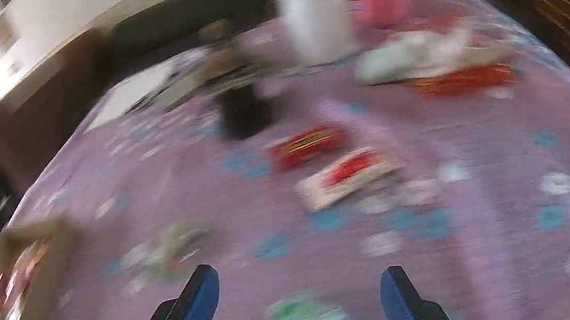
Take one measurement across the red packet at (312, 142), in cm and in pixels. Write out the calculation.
Physical size ~ 7.2 cm
Edge pixels: (271, 160), (345, 129)
Size in pixels = sqrt((345 - 271)**2 + (160 - 129)**2) = 80 px
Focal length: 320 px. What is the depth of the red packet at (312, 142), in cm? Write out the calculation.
Depth = focal length * physical size / size in pixels = 320 * 7.2 / 80 = 28.8 cm
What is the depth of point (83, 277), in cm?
26.8
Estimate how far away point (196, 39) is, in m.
1.392
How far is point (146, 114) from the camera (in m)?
0.498
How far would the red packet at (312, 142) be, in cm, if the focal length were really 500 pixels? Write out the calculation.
Depth = focal length * physical size / size in pixels = 500 * 7.2 / 80 = 45.0 cm
